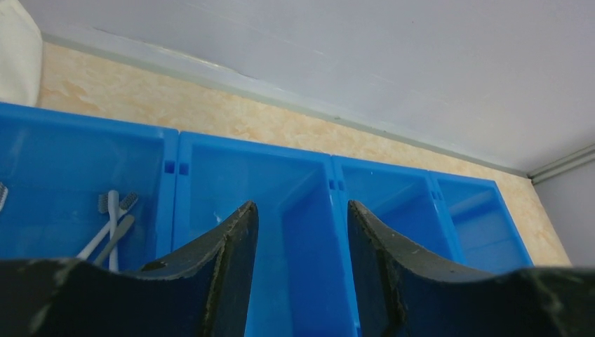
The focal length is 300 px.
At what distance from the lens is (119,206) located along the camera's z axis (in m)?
0.296

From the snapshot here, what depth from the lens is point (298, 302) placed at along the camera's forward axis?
0.323 metres

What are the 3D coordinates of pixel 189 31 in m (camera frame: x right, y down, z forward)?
(-0.151, -0.184, 0.403)

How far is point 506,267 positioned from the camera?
1.387 feet

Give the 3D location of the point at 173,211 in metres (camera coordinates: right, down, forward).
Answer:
(-0.094, 0.031, 0.220)

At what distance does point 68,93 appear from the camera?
1.106 ft

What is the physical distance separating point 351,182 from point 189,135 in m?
0.190

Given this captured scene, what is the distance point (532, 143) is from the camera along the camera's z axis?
0.706m

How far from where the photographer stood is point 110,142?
23.8 cm

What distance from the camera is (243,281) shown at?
111mm

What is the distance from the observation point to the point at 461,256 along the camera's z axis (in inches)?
13.53

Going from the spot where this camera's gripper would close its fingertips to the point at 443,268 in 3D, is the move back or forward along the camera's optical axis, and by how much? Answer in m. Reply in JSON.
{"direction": "back", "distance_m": 0.080}

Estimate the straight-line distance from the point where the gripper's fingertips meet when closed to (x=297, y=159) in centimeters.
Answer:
15.3

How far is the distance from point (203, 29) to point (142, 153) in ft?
0.747

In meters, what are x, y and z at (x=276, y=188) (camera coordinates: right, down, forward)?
(-0.030, 0.023, 0.346)

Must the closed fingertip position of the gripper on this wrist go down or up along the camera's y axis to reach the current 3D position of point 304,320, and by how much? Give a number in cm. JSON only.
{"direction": "down", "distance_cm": 13.5}

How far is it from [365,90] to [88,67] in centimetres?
40.2

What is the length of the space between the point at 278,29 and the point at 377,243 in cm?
38.7

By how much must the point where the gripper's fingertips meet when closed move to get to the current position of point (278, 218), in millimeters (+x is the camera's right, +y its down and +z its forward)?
(-31, 44, 233)

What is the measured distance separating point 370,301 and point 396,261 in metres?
0.027

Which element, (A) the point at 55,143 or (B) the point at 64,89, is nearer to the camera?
(A) the point at 55,143

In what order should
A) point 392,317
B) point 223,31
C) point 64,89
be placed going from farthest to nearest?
point 223,31 > point 64,89 > point 392,317

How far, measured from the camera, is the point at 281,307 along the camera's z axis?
1.093ft

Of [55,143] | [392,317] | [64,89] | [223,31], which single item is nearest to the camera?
[392,317]

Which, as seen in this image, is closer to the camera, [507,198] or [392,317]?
[392,317]

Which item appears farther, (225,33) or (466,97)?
(466,97)

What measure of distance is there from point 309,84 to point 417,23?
182 millimetres
